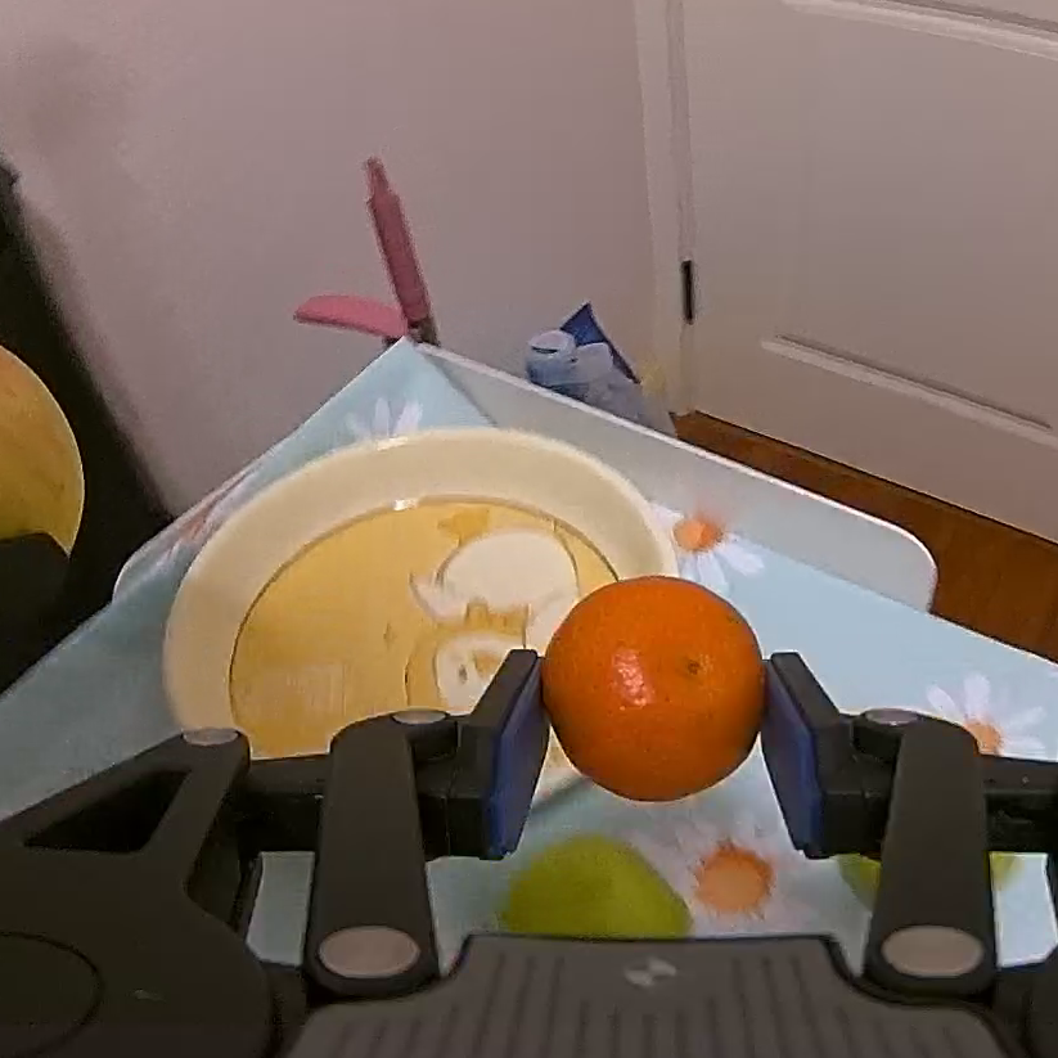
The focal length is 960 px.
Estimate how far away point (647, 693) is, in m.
0.12
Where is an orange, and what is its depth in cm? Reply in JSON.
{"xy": [651, 675], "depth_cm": 12.3}
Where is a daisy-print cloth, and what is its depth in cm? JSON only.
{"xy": [88, 710], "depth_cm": 33.8}
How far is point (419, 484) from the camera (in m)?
0.42
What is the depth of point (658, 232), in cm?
146.4
